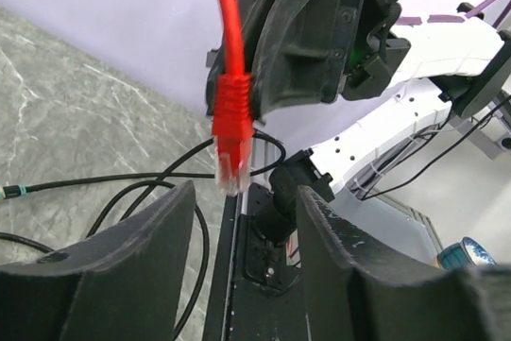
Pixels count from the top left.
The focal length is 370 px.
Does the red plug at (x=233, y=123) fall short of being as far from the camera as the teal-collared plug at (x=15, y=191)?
Yes

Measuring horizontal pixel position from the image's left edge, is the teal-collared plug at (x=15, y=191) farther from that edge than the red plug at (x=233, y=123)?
No

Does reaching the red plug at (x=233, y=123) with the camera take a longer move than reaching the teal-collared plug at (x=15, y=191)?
No

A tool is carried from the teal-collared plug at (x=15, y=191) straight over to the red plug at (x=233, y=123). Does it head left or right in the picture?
Right

